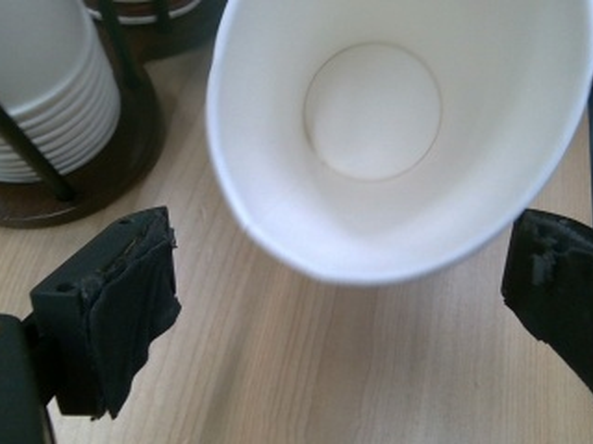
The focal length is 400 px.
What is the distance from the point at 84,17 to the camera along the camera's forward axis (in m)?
0.150

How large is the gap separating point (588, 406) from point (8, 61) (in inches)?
10.67

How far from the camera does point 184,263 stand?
18.3 cm

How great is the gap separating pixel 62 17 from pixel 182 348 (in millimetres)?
131

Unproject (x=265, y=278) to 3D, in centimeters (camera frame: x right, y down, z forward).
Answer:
(-1.4, 2.6, 18.5)

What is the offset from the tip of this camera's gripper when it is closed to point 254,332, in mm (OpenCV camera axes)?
(-28, 41, 63)

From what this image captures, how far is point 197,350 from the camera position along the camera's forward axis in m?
0.170

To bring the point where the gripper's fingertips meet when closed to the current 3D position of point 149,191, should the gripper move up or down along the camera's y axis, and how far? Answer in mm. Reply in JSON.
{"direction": "up", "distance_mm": 22}

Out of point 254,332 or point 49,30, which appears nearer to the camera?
point 49,30

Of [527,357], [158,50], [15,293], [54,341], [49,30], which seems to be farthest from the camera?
[158,50]

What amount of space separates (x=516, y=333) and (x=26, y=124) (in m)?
0.226

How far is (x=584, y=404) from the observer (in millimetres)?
186

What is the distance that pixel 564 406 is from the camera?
0.185m

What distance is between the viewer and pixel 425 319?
189 mm

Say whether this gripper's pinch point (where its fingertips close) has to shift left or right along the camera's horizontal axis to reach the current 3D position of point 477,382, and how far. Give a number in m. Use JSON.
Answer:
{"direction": "right", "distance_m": 0.073}

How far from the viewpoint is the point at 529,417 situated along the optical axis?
18.1 centimetres

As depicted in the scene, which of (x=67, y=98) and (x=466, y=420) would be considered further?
(x=466, y=420)

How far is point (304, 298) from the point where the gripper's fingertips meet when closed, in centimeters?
7.7

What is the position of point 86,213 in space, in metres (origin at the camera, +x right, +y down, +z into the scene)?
(-0.094, -0.004, 0.180)

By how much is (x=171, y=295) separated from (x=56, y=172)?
3.87 inches

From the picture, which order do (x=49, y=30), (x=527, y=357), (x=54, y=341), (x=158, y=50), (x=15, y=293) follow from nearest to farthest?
(x=54, y=341) → (x=49, y=30) → (x=15, y=293) → (x=527, y=357) → (x=158, y=50)

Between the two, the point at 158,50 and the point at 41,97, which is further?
the point at 158,50

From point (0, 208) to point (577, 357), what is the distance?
20.2 cm

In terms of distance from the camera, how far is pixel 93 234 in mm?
181

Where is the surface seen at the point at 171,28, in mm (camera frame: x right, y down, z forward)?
(-66, -102, 211)

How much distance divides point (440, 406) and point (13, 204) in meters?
0.204

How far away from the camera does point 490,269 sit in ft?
0.667
